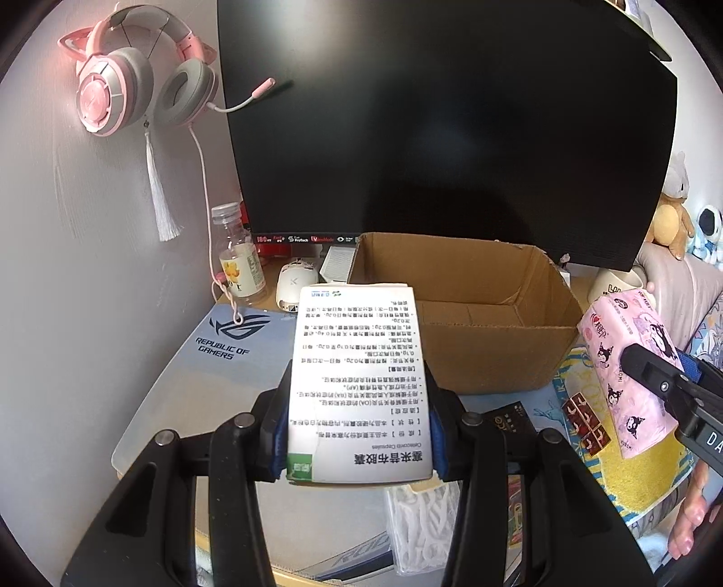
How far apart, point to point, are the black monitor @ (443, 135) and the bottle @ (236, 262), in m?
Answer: About 0.301 m.
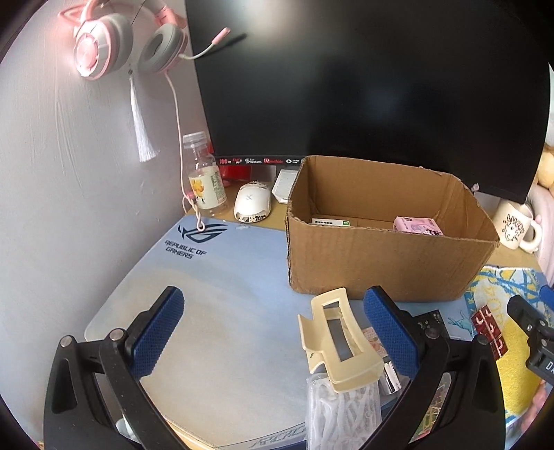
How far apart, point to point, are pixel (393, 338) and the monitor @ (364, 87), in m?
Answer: About 0.263 m.
